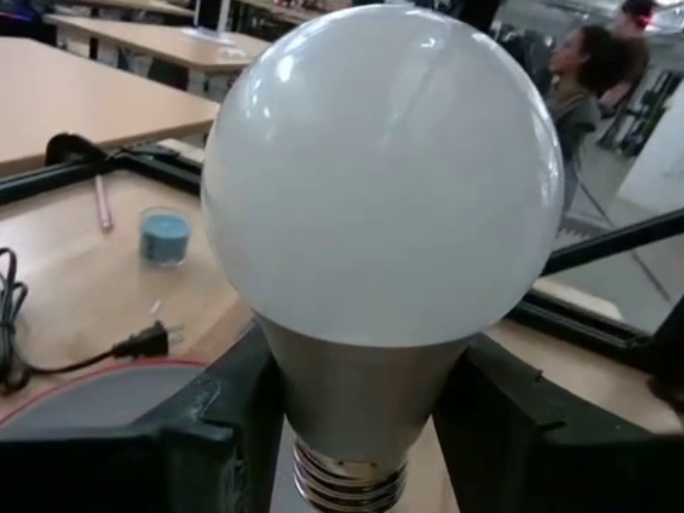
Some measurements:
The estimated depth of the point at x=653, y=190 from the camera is 379 centimetres.
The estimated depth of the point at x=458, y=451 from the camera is 8 centimetres.
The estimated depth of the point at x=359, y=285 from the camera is 6 centimetres.
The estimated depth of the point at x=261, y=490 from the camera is 7 centimetres.
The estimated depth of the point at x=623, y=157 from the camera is 424 centimetres.
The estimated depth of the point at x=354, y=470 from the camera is 9 centimetres.
